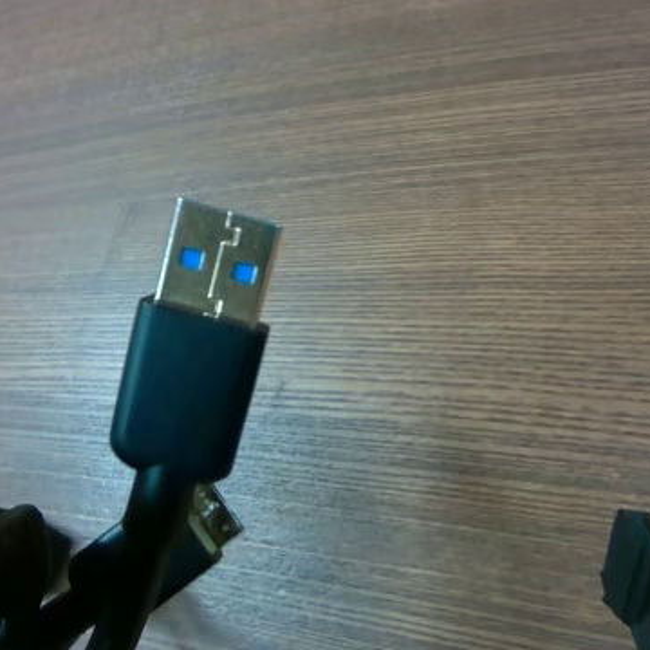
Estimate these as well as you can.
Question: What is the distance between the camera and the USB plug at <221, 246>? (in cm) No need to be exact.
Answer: Maybe 9 cm.

